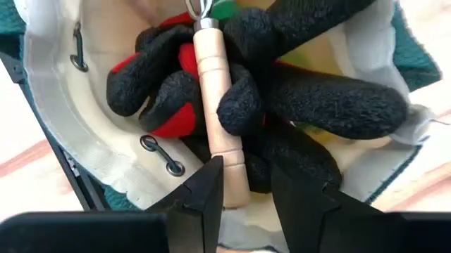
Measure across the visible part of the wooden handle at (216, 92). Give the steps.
Actual span ≈ 8.5 cm
Edge pixels: (205, 29), (236, 206)
Span in the image = √((236 − 205)² + (206 − 29)²) = 180 px
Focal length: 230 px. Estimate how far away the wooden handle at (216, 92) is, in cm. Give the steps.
Distance from the camera = focal length × actual span ÷ span in the image = 230 × 8.5 ÷ 180 = 10.9 cm
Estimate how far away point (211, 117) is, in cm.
10.8
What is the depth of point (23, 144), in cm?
23.8
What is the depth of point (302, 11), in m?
0.09
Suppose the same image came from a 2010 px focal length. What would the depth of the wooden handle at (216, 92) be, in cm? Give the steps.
Distance from the camera = focal length × actual span ÷ span in the image = 2010 × 8.5 ÷ 180 = 94.9 cm
